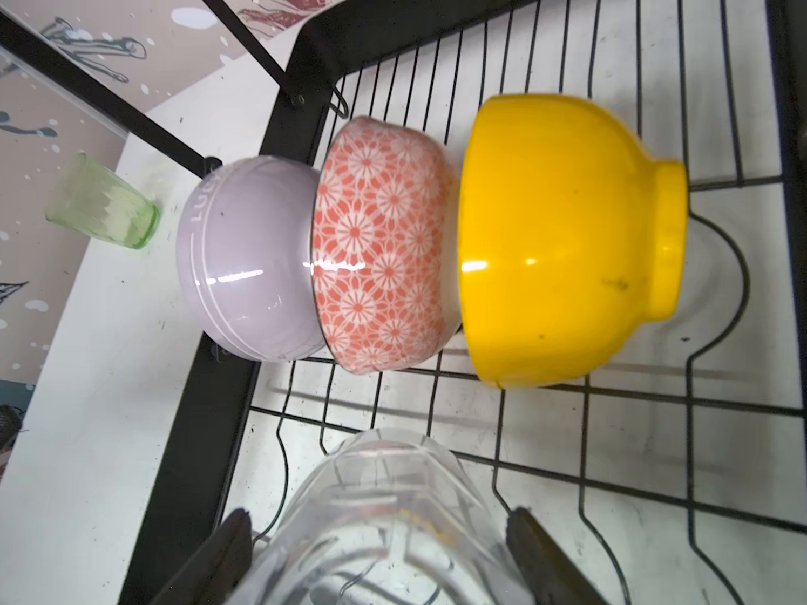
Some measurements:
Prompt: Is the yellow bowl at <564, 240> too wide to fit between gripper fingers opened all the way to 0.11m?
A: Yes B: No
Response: B

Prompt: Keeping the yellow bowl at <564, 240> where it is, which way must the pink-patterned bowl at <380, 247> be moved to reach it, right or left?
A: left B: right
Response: B

